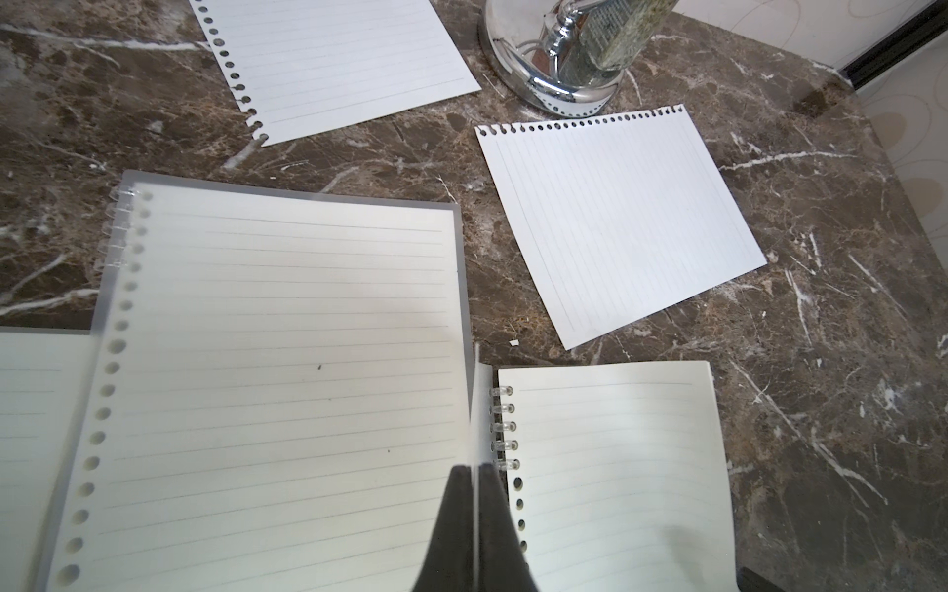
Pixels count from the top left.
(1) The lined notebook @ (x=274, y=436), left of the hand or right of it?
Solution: left
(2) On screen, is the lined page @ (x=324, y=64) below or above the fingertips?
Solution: above
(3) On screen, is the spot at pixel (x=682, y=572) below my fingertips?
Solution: yes
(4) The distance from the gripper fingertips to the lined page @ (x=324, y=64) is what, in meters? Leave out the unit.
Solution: 0.280
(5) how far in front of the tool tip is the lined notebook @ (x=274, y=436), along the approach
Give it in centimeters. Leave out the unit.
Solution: 5.7
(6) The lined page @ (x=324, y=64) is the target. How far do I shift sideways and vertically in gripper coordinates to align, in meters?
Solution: left: 0.108, up: 0.119
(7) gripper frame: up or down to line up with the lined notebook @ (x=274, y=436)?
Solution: down
